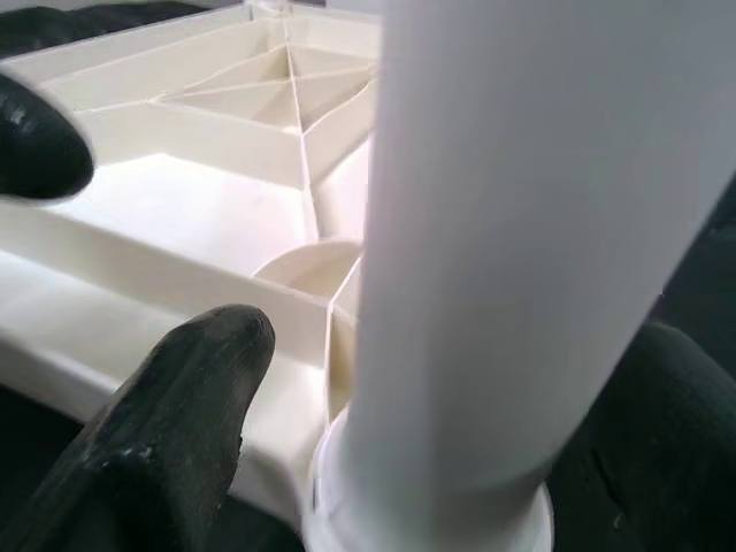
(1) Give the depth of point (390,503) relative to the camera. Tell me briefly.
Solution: Its depth is about 2.9 in.
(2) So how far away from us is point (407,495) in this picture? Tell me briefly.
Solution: 2.8 in.
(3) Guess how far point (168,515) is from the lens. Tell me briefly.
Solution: It's 2.2 in away.
